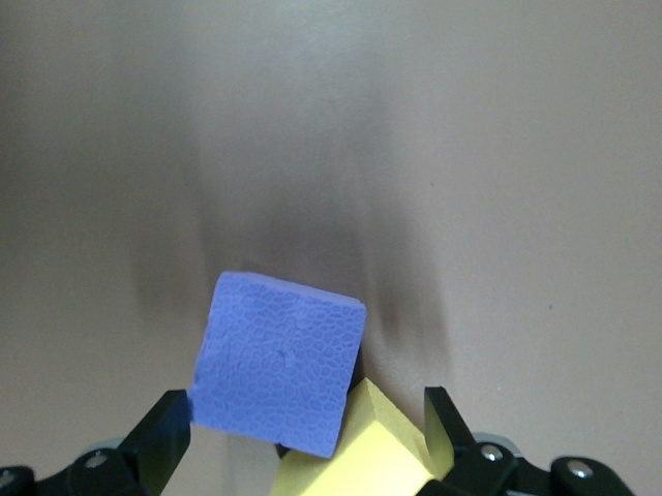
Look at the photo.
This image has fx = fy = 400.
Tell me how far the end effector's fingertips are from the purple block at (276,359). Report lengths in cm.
2.6 cm.
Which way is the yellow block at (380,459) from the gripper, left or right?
Right.
